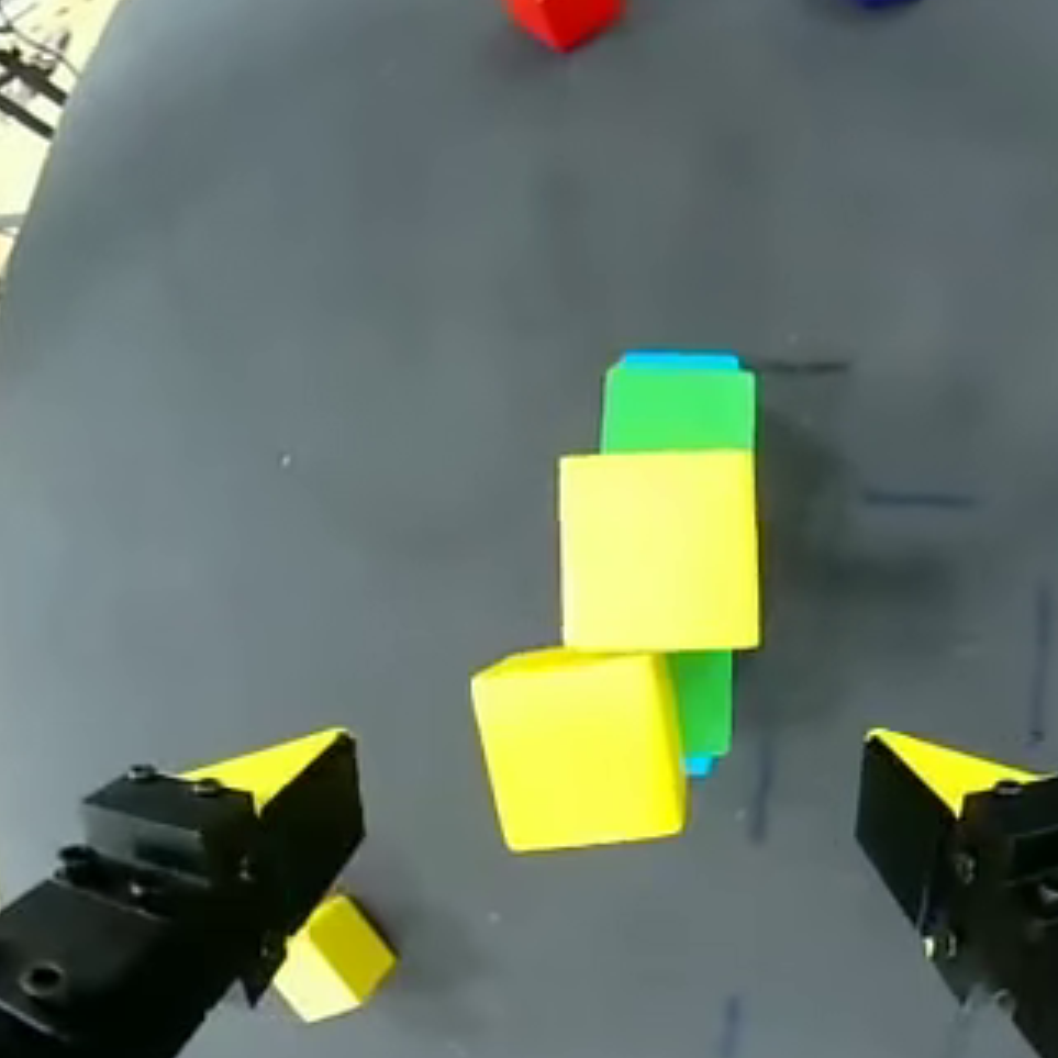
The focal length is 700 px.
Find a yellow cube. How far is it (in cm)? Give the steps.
Position in the image: (660, 529)
Opposite edges: (655, 452), (662, 649)
Size in the image = √((662 − 655)² + (649 − 452)²) = 197 px
True size ≈ 3.0 cm
Distance from the camera = focal length × true size ÷ size in the image = 700 × 3.0 ÷ 197 = 10.7 cm
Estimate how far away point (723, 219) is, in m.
0.20
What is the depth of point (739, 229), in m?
0.20
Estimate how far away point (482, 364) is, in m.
0.20
